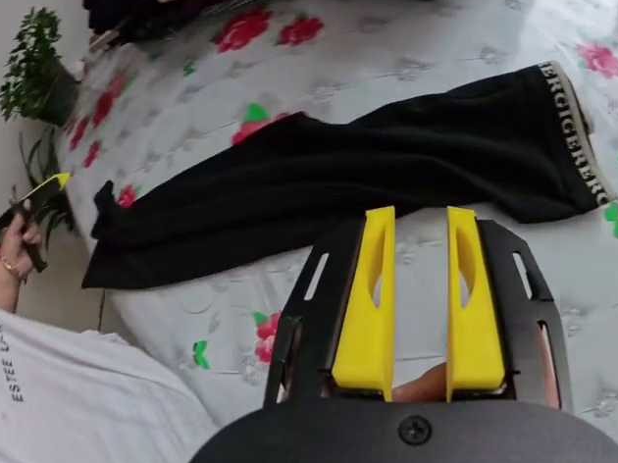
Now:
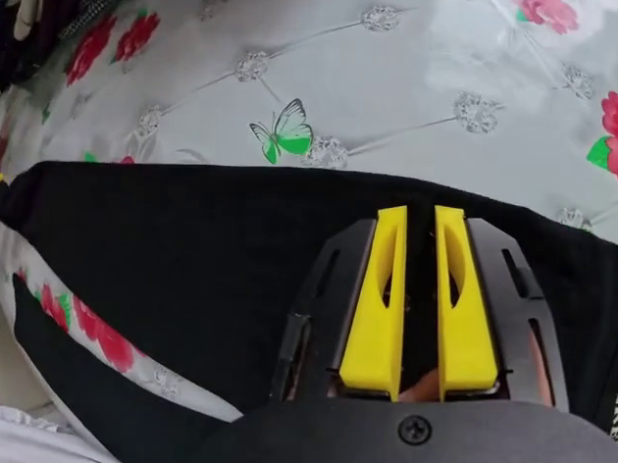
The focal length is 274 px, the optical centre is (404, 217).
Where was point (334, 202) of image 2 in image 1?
[462, 158]
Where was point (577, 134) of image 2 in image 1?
[612, 143]
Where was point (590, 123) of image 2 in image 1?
out of view
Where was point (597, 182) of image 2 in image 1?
out of view
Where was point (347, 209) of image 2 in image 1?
[470, 163]
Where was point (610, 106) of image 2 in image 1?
out of view
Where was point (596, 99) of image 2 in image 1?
out of view
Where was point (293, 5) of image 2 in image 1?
[434, 38]
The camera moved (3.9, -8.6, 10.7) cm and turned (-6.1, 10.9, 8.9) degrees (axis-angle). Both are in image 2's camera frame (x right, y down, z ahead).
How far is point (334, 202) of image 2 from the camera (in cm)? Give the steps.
Same point in image 1: (462, 158)
Lens distortion: small
Without the rotation = (462, 158) rotated by (6.1, -10.9, -8.9) degrees = (398, 124)
Shift in y = 124 - 202 = -78 px
Pixels from centre = 124 - 217 = -93 px
Depth = (focal length * move down - pixels from centre * move ahead) / shift = (274 * (-8.6) - (-93) * 10.7) / (-78) = (-2356.4 - (-995.1)) / (-78) = -1361.3 / (-78) = 17.5 cm
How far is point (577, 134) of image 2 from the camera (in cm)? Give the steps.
Same point in image 1: (612, 143)
Lens distortion: too large to triangulate
Depth: about 19.1 cm
